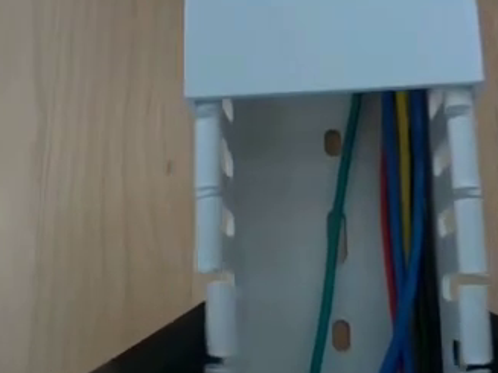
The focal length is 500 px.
Input: whats the distance to the white cover at pixel (332, 26) from the gripper fingers
A) 0.098 m
B) 0.038 m
C) 0.061 m
Output: C
